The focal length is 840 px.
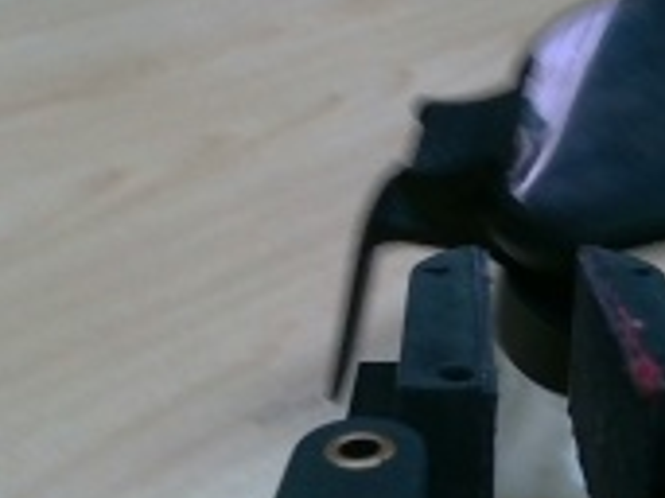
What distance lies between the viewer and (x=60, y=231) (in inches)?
10.14

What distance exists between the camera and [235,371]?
21.6 centimetres

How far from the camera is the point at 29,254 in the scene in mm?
250

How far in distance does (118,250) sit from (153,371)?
0.048 metres

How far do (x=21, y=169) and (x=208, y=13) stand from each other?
0.121 meters

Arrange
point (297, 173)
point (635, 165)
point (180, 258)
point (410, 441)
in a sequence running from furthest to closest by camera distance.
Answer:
1. point (297, 173)
2. point (180, 258)
3. point (635, 165)
4. point (410, 441)

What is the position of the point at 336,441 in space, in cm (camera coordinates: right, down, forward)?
(0.1, 1.6, 7.1)

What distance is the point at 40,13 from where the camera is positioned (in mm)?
363

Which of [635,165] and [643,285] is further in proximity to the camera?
[635,165]

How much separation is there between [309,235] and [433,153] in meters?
0.128

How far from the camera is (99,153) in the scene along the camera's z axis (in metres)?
0.287

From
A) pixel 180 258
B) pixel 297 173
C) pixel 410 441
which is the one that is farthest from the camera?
pixel 297 173

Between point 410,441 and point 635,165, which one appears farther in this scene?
point 635,165

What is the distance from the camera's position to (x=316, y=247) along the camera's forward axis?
9.91 inches

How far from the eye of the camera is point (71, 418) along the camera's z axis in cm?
20.6

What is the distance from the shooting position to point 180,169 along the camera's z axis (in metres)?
0.281

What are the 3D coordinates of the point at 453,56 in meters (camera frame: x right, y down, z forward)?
(0.050, -0.078, 0.341)

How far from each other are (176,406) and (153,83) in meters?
0.153

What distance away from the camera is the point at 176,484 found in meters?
0.191

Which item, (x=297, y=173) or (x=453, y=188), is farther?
(x=297, y=173)

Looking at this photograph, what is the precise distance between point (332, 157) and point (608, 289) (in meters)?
0.204

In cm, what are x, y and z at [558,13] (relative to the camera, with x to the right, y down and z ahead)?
(10.2, -10.6, 37.3)

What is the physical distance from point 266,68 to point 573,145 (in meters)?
0.229
